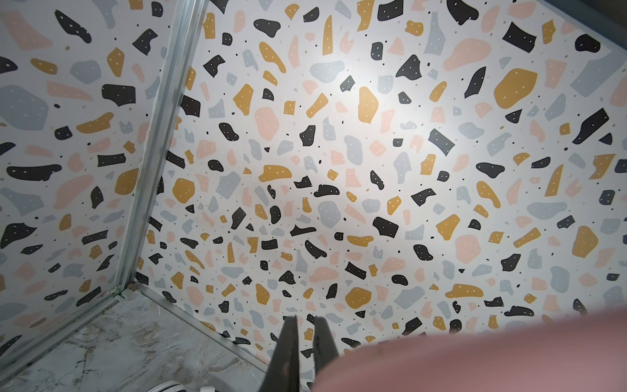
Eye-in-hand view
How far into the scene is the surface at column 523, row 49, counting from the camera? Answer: 36.9 cm, roughly.
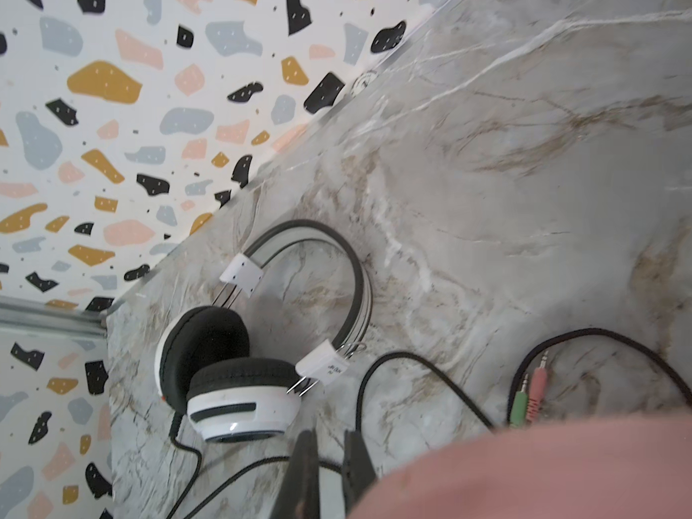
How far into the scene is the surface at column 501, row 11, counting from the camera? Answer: 35.2 cm, roughly.
